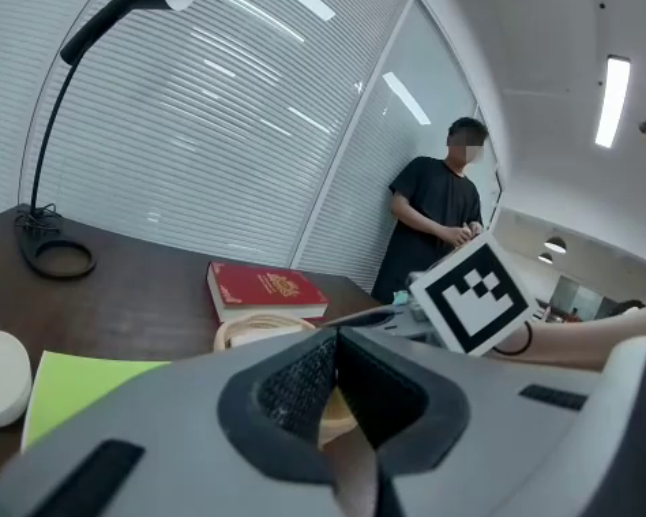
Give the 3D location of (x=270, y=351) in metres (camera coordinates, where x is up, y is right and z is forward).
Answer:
(-0.041, -0.023, 0.087)

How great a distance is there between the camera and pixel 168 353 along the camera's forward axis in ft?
0.825

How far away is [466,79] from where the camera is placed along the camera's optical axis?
1006mm

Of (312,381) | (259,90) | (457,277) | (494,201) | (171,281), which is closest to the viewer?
(312,381)

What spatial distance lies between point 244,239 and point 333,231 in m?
0.406

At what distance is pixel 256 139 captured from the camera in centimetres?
60.9

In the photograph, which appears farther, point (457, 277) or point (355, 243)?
point (355, 243)

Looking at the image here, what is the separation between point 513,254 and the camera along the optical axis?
2.698 m

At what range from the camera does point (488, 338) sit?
0.102m

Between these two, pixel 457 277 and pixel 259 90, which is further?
pixel 259 90

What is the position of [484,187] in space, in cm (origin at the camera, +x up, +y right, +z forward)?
(77.6, 186.9, 188.1)

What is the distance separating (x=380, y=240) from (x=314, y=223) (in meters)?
0.494

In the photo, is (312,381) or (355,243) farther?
(355,243)

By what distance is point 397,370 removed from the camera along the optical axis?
0.071 metres

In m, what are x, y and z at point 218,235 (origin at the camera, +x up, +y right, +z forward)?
(0.075, -0.369, 0.687)

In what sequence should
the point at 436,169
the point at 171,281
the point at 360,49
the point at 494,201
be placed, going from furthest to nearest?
the point at 494,201 > the point at 436,169 > the point at 360,49 > the point at 171,281

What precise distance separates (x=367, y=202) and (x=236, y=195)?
0.629m

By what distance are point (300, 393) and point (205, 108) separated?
2.412ft

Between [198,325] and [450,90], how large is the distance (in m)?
1.788

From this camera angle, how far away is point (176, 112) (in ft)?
1.463

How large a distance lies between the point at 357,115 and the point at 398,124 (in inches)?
11.77

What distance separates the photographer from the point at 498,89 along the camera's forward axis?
132.2cm

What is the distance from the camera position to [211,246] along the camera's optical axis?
69.0 cm
